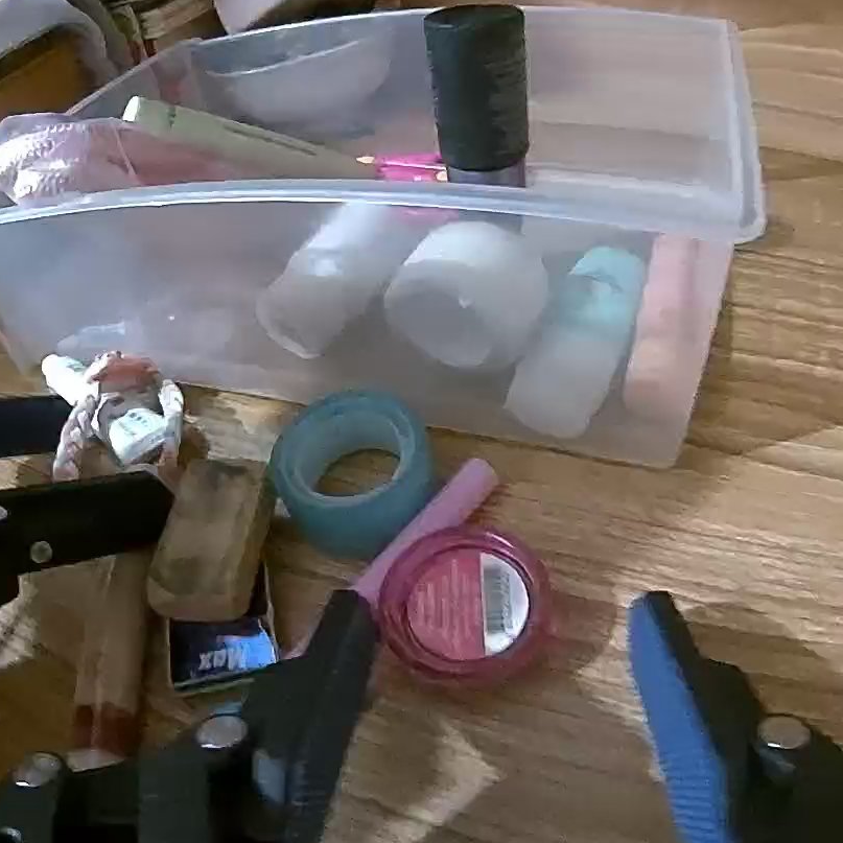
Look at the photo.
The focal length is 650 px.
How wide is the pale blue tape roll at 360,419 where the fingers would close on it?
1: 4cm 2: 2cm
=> 1
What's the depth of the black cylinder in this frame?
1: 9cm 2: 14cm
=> 2
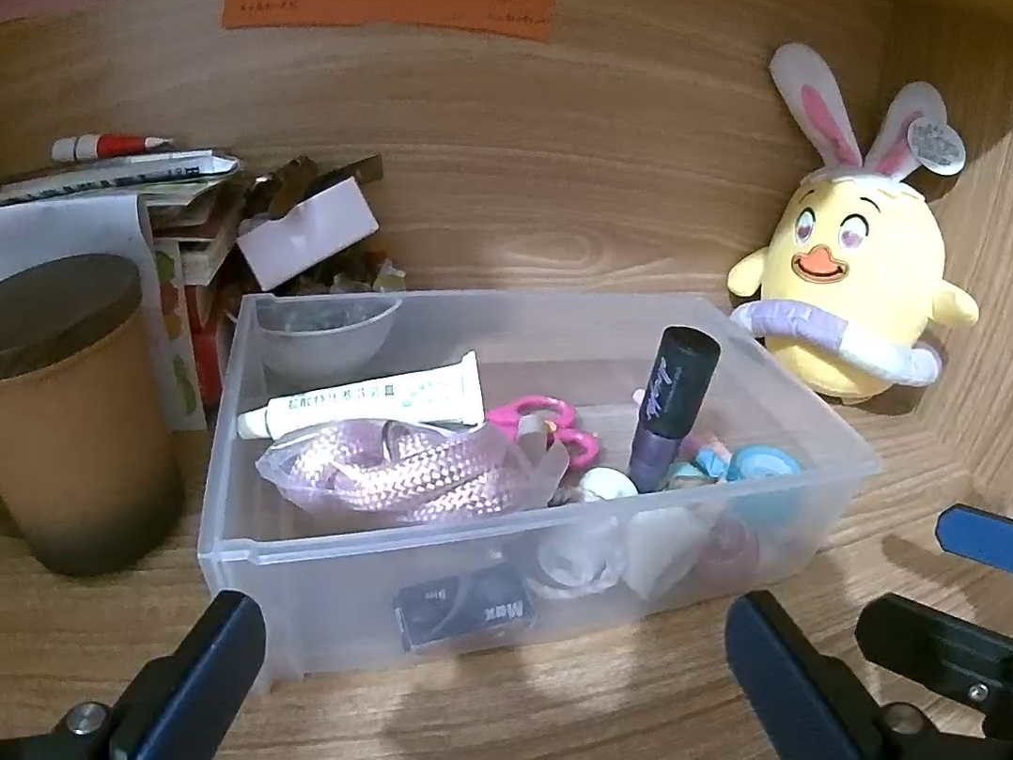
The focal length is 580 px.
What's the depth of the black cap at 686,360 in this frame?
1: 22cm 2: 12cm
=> 1
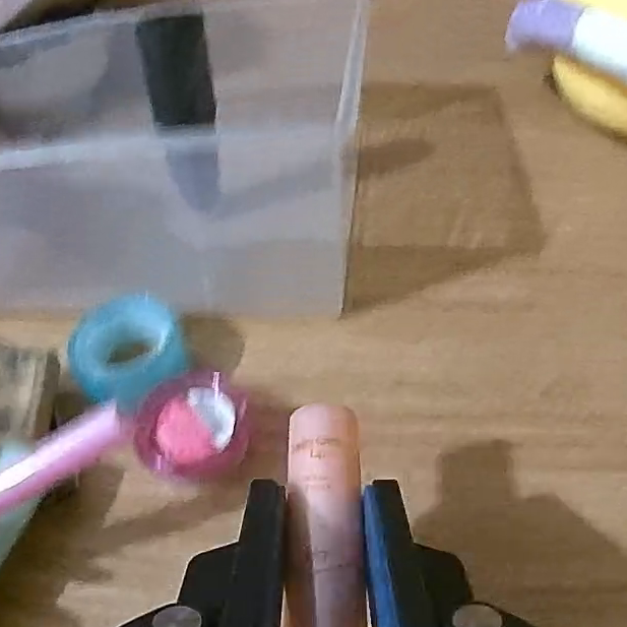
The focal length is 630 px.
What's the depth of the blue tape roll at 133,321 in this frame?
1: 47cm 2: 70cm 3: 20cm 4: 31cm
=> 3
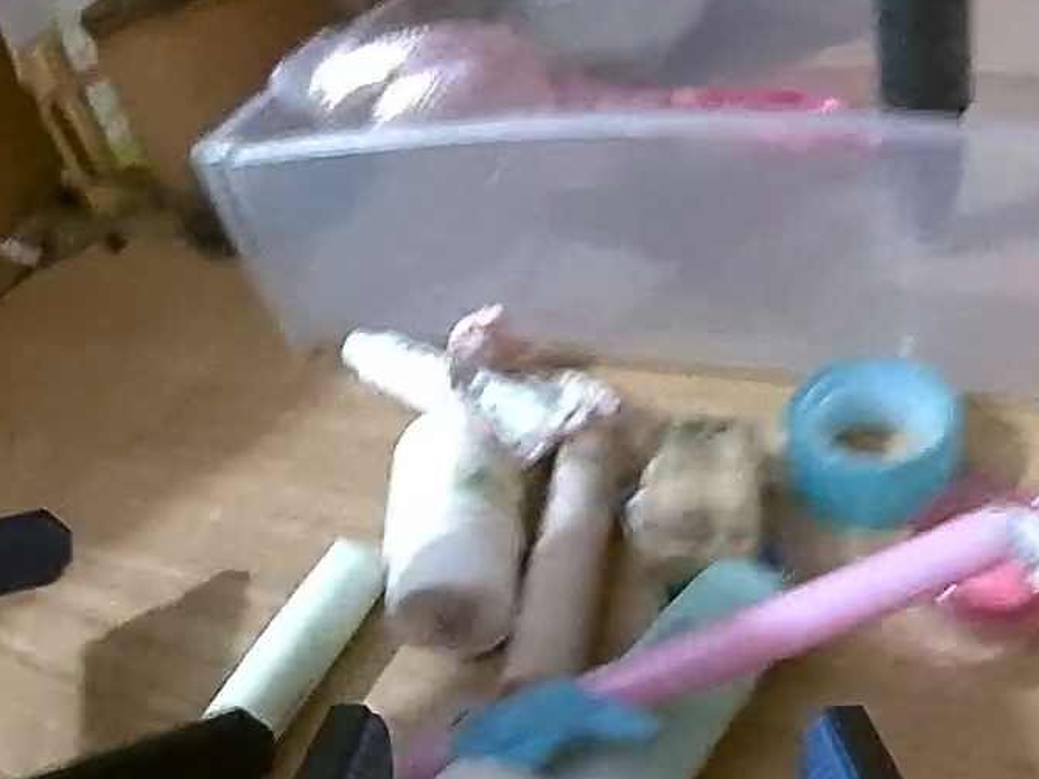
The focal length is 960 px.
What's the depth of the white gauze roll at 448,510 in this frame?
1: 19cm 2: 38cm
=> 1
